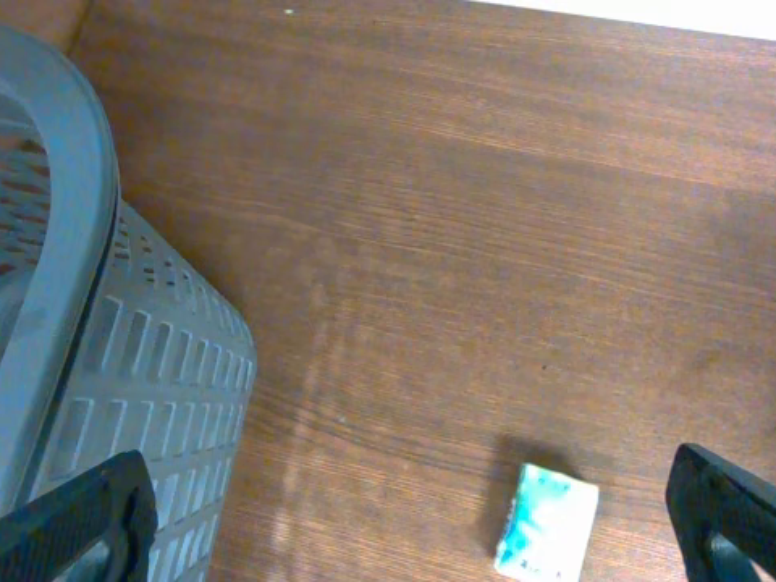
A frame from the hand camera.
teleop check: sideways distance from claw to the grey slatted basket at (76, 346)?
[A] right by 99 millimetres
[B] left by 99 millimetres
[B]
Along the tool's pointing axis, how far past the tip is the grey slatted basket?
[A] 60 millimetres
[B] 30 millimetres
[A]
